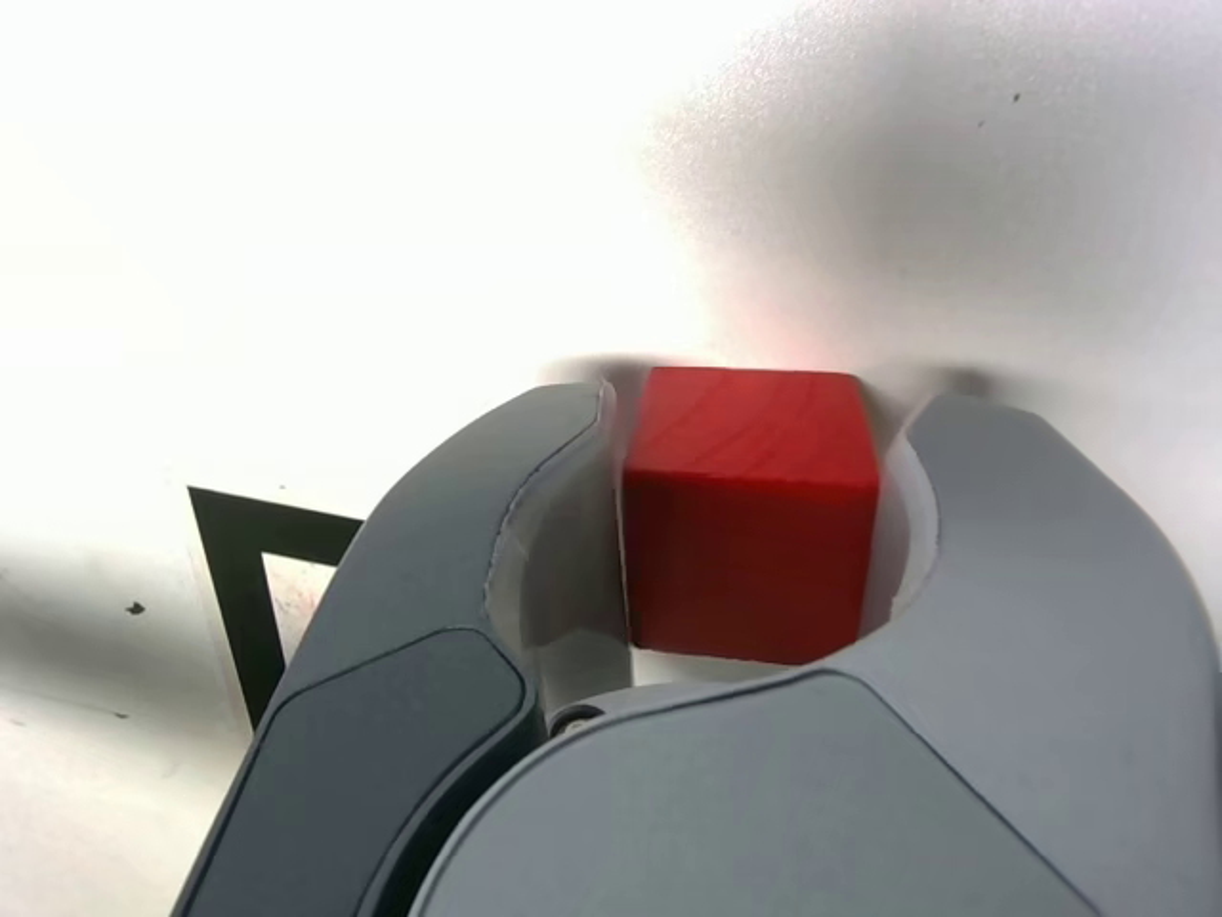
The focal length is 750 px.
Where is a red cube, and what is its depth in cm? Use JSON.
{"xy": [747, 512], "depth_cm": 11.4}
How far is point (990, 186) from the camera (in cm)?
12.4
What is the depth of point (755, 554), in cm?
11.7
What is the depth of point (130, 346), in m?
0.175
